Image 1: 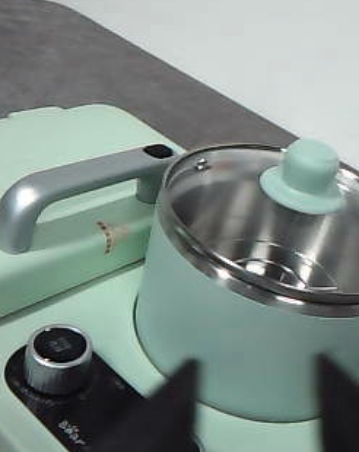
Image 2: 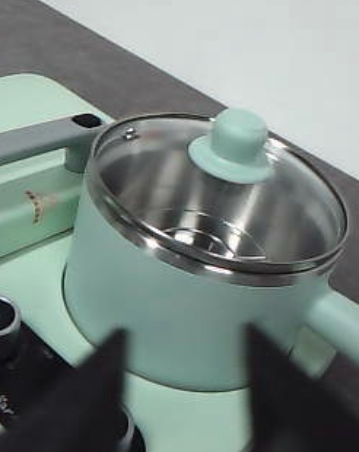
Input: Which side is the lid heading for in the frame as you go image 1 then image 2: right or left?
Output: left
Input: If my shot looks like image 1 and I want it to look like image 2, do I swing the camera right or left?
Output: right
